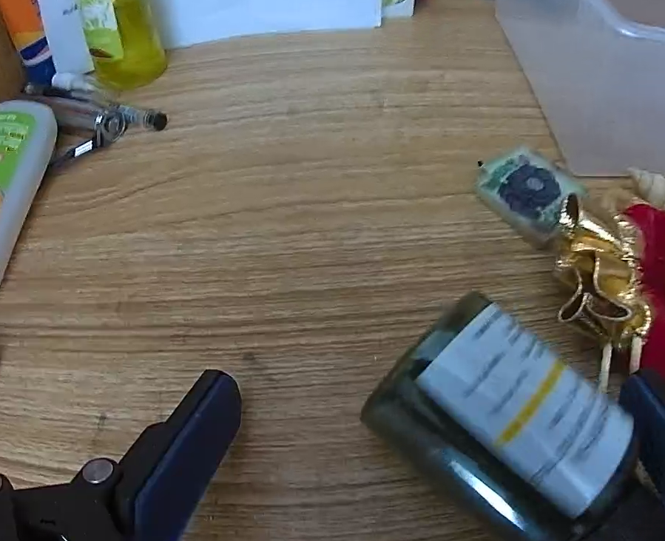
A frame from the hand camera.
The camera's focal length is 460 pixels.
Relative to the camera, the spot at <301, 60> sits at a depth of 0.224 m.
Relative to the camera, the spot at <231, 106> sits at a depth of 0.205 m.
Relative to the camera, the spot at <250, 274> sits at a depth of 0.151 m.
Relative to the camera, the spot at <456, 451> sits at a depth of 0.081 m.
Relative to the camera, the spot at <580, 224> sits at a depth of 0.113 m.
